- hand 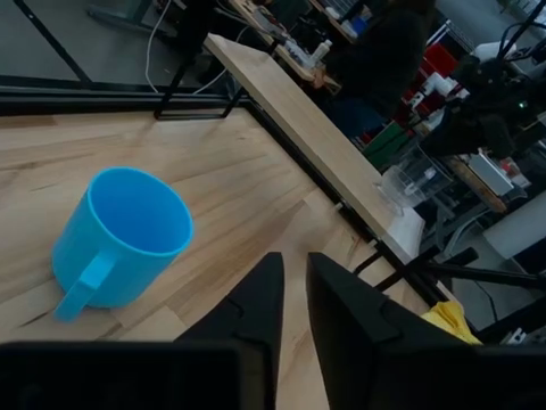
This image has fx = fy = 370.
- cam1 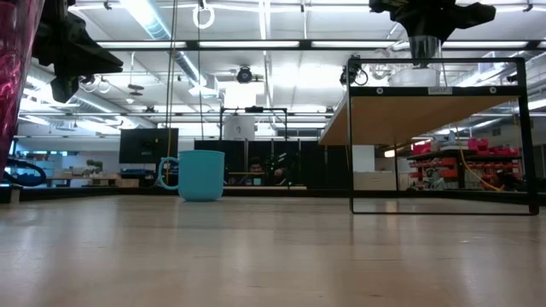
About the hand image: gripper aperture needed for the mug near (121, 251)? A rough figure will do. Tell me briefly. Roughly 8 centimeters.
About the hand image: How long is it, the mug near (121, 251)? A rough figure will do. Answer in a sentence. I'd say 11 centimeters.
